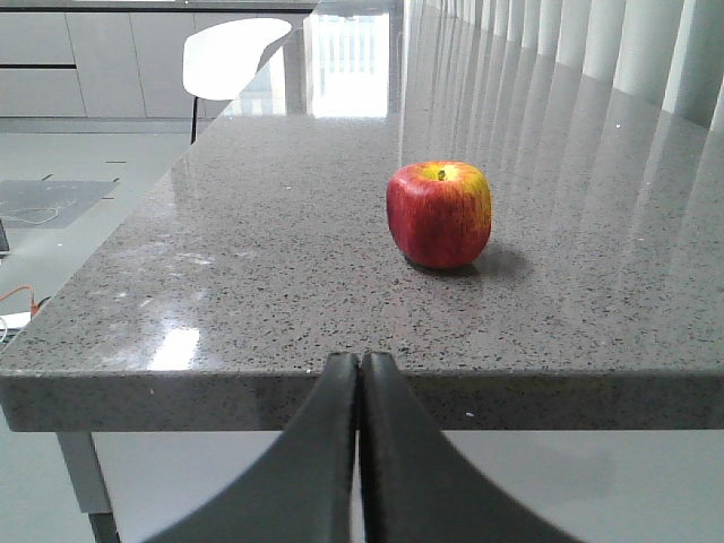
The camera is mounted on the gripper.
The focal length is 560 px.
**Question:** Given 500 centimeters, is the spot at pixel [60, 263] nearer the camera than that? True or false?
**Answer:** True.

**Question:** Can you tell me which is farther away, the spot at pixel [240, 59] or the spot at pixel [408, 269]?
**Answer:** spot at pixel [240, 59]

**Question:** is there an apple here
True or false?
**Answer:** True.

